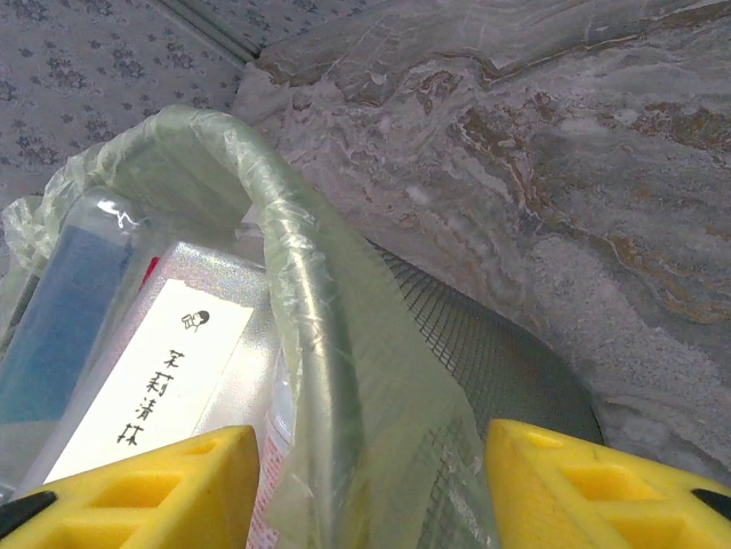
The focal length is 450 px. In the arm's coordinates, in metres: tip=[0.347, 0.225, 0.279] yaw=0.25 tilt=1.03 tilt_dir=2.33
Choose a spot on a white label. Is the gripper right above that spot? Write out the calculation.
White label: at (149, 406)
Where the gripper would land: (632, 455)
Gap right in the image: about -0.074 m
Gap up in the image: about 0.013 m
Image right, in the arm's axes = (cos(yaw), sin(yaw)) = (cos(0.25), sin(0.25)) = (0.969, 0.247)
Image up, in the arm's axes = (-sin(yaw), cos(yaw)) = (-0.247, 0.969)
Move = gap right * image right + gap up * image up = -0.074 * (0.969, 0.247) + 0.013 * (-0.247, 0.969) = (-0.075, -0.006) m
Target = tip + move = (0.347, 0.225) + (-0.075, -0.006) = (0.272, 0.219) m
Distance to move = sqrt((-0.075)^2 + (-0.006)^2) = 0.075 m
Lined up (within 0.02 m)? 0.075 >= 0.02, so no
